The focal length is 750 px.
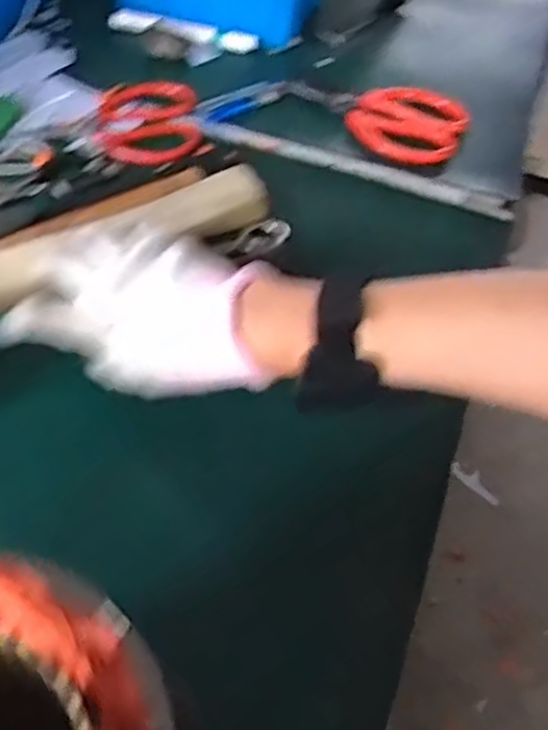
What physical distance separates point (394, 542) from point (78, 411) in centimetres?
21.0

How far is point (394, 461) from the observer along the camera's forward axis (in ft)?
1.508

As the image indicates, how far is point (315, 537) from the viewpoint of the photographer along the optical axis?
0.465 m

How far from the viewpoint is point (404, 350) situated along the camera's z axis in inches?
13.34

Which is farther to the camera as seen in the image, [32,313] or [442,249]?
[442,249]

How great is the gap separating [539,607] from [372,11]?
35.80 inches

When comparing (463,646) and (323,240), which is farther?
(463,646)

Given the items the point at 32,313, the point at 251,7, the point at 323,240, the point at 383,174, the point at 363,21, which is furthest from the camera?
the point at 363,21

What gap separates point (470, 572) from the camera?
3.999 feet

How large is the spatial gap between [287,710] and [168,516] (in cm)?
13.2

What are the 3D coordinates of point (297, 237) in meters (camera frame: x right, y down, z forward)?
(0.018, -0.097, 0.564)

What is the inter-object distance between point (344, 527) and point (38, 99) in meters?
0.458

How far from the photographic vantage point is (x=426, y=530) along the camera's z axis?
45.5 cm

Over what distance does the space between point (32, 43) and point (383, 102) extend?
1.100 ft

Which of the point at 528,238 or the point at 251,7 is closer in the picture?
the point at 251,7

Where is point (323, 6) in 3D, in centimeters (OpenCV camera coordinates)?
(5.3, -38.5, 79.0)

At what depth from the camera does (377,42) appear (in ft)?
2.523

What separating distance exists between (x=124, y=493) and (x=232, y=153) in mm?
296

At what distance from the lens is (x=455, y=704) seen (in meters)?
1.109

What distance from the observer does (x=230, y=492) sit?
0.473 meters

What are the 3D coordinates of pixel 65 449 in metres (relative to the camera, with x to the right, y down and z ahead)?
(-0.132, 0.054, 0.473)

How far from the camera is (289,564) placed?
46.6cm

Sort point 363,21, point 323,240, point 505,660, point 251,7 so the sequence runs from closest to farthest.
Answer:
point 323,240 < point 251,7 < point 363,21 < point 505,660
